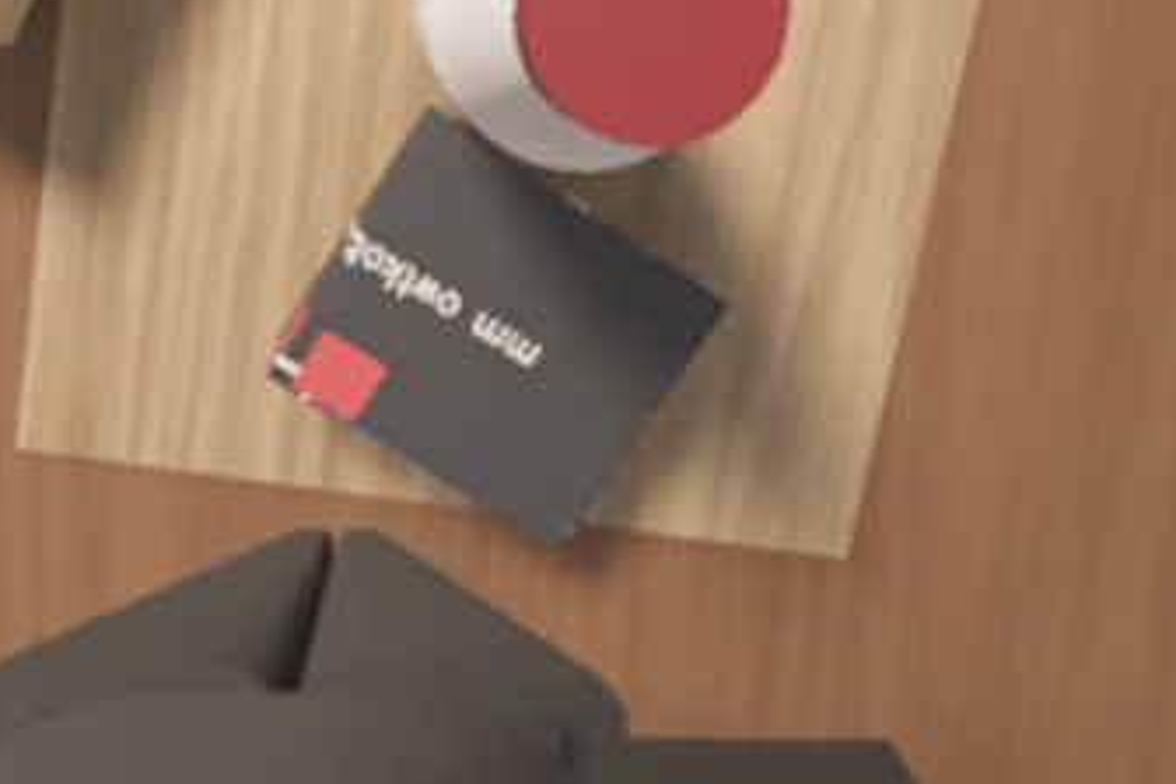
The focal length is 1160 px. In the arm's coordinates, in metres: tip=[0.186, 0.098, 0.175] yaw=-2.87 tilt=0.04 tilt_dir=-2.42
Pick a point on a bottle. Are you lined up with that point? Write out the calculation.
Bottle: at (603, 8)
Where the gripper would land: (357, 303)
Gap right in the image: about 0.030 m
Gap up in the image: about 0.062 m
Image right, in the arm's axes = (cos(yaw), sin(yaw)) = (cos(-2.87), sin(-2.87)) = (-0.963, -0.268)
Image up, in the arm's axes = (-sin(yaw), cos(yaw)) = (0.268, -0.963)
Move = gap right * image right + gap up * image up = 0.030 * (-0.963, -0.268) + 0.062 * (0.268, -0.963) = (-0.012, -0.068) m
Goal = tip + move = (0.186, 0.098) + (-0.012, -0.068) = (0.174, 0.030) m
Distance to move = sqrt((-0.012)^2 + (-0.068)^2) = 0.069 m
Lined up (within 0.02 m)? 0.069 >= 0.02, so no
